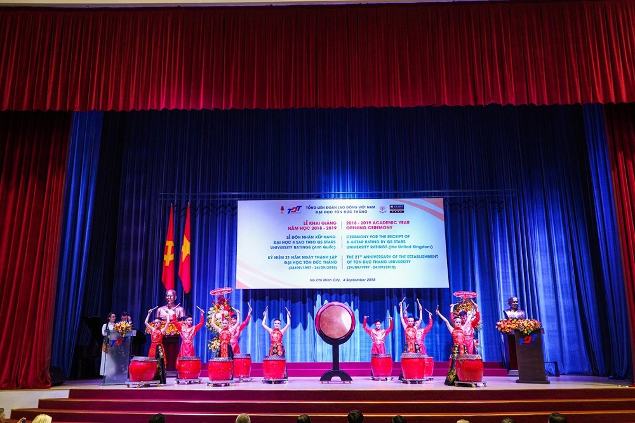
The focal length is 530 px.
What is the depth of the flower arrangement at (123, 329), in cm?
730.5
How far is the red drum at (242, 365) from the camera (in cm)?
773.8
